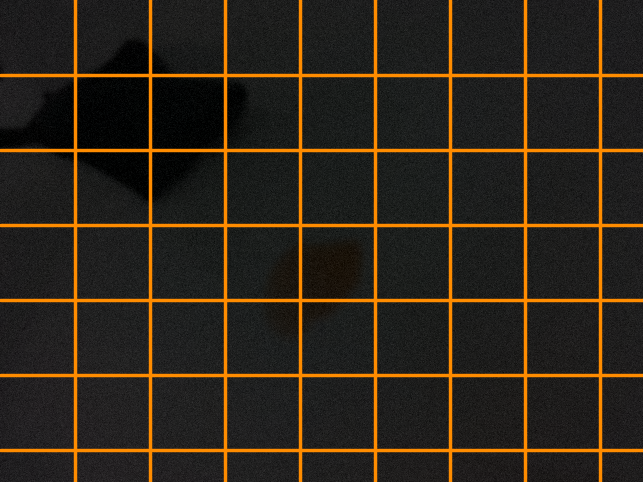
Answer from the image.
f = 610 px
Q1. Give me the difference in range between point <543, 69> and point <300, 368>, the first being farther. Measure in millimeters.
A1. ~53mm

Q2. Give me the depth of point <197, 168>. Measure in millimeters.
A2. ~343mm

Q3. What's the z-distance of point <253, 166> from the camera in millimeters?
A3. ~336mm

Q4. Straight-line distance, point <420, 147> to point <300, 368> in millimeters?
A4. ~131mm

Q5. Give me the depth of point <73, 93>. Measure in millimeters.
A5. ~354mm

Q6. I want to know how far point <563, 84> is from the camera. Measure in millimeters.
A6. ~320mm

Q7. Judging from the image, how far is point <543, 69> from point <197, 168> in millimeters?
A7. ~195mm

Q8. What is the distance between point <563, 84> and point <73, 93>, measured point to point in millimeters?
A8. ~271mm

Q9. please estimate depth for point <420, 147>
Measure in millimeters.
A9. ~319mm

